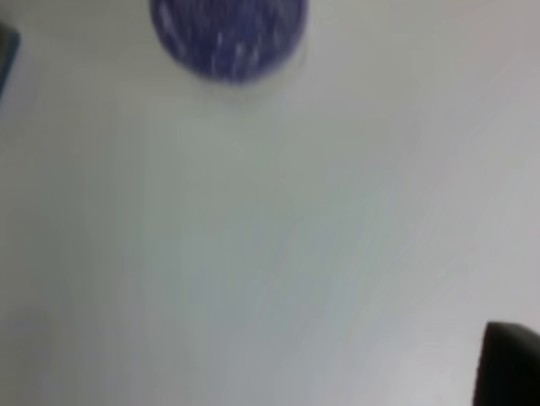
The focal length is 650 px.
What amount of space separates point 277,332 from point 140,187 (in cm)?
11.6

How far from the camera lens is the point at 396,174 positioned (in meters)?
0.372

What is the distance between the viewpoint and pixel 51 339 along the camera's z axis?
1.264ft

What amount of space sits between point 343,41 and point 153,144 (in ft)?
0.398

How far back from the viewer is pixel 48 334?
385 millimetres

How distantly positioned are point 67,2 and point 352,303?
0.235 meters

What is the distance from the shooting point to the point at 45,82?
376mm

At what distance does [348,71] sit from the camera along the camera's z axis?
1.212ft

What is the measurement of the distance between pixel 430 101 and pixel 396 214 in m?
0.065

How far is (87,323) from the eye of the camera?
384 millimetres

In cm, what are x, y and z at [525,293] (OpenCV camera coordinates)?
(14.6, 5.2, 37.4)

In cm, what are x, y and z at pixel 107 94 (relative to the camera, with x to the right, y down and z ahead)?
(-9.3, -6.2, 37.5)

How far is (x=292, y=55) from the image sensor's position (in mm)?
369

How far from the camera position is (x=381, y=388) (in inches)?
14.98

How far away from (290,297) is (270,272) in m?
0.019

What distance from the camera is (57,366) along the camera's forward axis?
1.267 ft

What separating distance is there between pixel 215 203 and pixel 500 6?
189mm

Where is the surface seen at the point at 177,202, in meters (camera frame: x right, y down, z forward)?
(-0.054, 0.000, 0.377)
